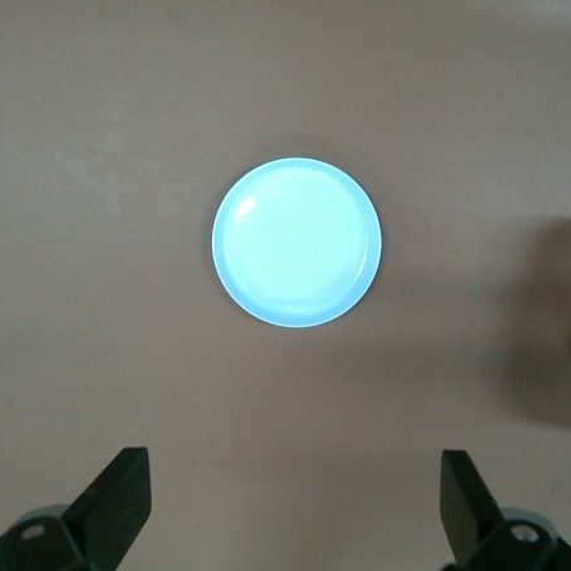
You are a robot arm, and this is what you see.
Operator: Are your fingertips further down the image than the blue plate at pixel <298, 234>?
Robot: Yes.
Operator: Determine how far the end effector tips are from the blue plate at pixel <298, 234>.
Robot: Looks like 41.2 cm.
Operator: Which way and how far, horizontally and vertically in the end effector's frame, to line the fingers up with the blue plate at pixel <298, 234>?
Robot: Shift 2.1 cm left and 9.0 cm up.
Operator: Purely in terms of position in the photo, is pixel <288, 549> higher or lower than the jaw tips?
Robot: In the photo, pixel <288, 549> appears lower than the jaw tips.
